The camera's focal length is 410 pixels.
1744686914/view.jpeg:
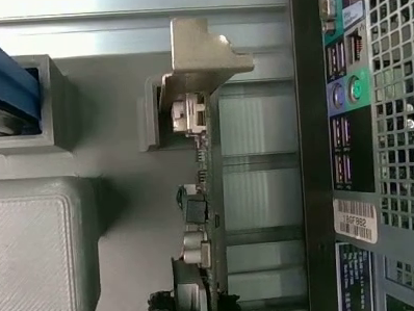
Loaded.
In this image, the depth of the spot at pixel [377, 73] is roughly 17.3 centimetres.
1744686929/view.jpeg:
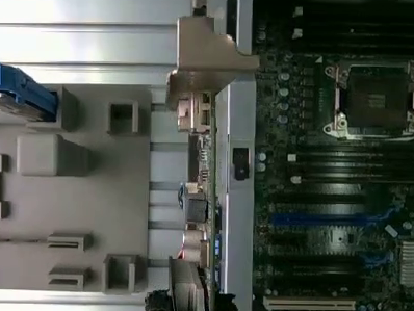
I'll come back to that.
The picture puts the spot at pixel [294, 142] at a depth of 40.5 centimetres.
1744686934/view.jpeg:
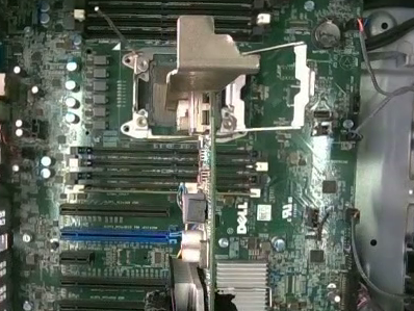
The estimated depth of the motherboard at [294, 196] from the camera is 34.4 centimetres.
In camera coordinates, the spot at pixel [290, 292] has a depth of 34.1 centimetres.
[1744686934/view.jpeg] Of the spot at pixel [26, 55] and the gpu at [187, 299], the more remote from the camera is the spot at pixel [26, 55].
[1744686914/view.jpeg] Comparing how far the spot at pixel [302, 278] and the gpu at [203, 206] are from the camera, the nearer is the gpu at [203, 206].
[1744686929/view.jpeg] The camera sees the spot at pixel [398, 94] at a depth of 41.5 centimetres.
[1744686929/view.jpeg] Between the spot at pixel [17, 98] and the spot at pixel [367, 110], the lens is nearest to the spot at pixel [17, 98].
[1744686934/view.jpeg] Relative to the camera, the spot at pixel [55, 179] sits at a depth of 32.9 centimetres.
